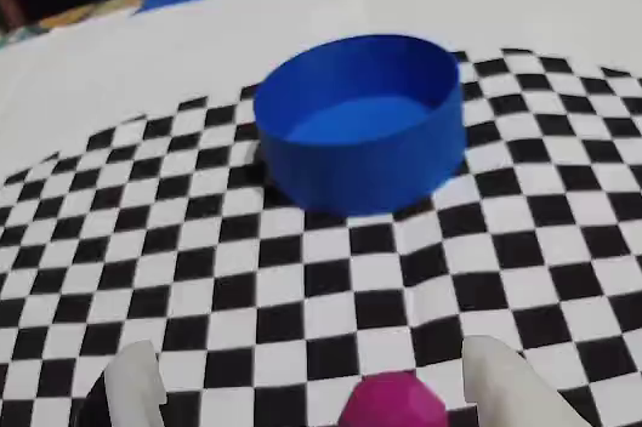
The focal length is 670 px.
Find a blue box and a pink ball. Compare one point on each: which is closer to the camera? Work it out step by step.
Blue box: at (361, 120), depth ≈ 35.4 cm
Pink ball: at (391, 422), depth ≈ 18.7 cm
Compare the depths: 18.7 < 35.4
Closer: pink ball
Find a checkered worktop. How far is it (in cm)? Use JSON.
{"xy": [600, 221], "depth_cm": 28.6}
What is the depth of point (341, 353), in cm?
24.5
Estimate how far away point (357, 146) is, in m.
0.271
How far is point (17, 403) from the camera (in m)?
0.230
